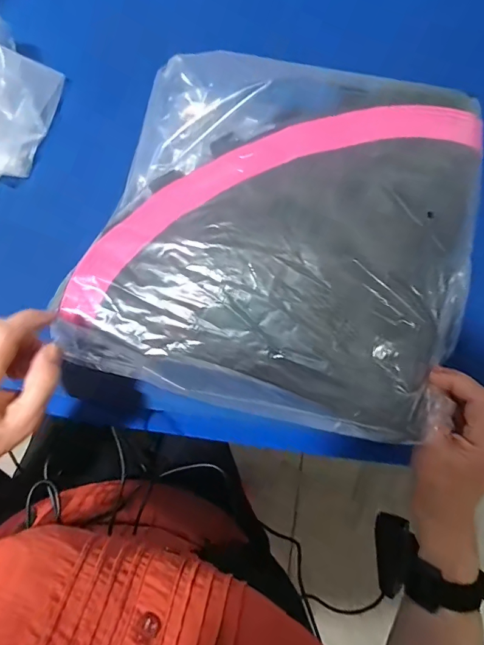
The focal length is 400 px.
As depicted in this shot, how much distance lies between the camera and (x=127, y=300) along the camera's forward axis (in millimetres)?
372

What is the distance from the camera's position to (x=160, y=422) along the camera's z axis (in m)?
0.52

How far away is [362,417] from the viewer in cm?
38.3

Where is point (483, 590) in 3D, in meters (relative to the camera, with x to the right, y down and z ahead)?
(0.211, 0.233, 0.399)

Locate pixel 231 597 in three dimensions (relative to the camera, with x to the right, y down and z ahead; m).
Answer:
(-0.008, 0.169, 0.270)

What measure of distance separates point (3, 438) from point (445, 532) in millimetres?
397

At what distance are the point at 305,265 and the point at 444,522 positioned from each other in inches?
10.60

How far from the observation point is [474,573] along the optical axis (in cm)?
39.5

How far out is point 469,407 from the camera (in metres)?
0.40

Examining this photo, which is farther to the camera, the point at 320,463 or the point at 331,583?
the point at 320,463

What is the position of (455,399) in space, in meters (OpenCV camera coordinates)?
(0.202, 0.069, 0.408)

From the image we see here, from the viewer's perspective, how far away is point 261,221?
1.202 feet

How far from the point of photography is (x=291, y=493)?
1140 millimetres

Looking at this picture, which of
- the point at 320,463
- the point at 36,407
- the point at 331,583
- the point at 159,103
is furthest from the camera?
the point at 320,463

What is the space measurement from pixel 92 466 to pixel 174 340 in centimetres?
24.0

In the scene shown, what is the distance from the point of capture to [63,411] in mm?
484

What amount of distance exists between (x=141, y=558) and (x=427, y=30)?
75.7 cm

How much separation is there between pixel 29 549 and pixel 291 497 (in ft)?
3.20

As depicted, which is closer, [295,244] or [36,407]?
[36,407]

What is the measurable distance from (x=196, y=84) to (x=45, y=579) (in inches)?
19.21

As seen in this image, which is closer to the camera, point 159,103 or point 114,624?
point 114,624

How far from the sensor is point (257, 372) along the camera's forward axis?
0.37 meters

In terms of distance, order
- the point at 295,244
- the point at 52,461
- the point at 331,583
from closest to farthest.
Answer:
the point at 295,244, the point at 52,461, the point at 331,583
